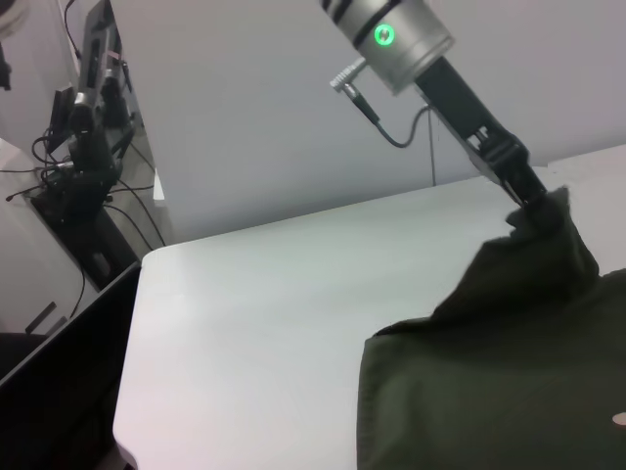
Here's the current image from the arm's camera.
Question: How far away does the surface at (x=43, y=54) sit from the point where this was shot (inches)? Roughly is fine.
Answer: approx. 101 in

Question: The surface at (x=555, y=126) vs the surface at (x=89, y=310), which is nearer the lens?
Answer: the surface at (x=89, y=310)

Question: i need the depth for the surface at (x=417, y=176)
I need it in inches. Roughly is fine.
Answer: approx. 35 in

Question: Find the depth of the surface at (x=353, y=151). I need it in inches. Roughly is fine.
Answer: approx. 34 in

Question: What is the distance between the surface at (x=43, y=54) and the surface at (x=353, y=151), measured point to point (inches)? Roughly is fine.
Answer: approx. 87 in

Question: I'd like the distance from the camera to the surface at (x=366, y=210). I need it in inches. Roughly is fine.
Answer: approx. 34 in

